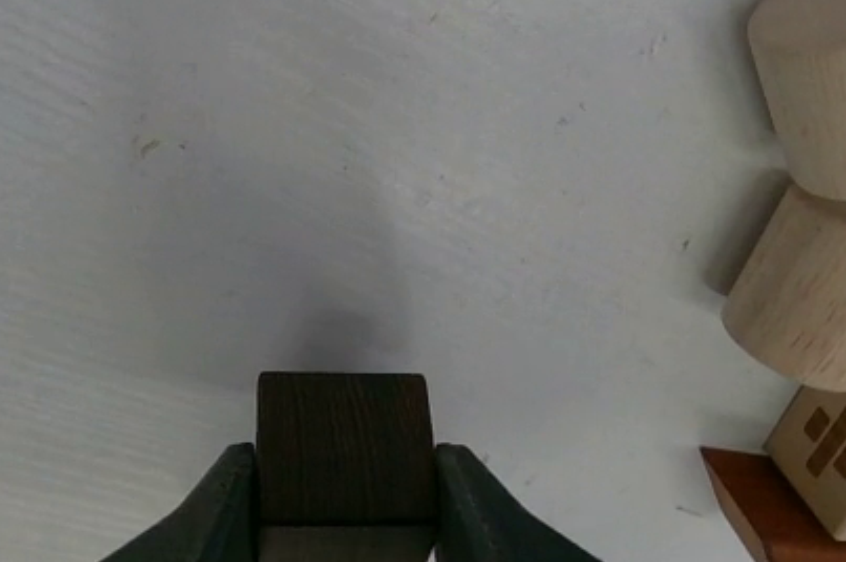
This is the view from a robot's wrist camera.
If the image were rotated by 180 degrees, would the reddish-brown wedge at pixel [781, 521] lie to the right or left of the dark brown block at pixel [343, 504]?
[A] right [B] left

B

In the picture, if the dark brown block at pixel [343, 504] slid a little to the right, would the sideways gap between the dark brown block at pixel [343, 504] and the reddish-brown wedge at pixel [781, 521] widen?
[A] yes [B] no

B

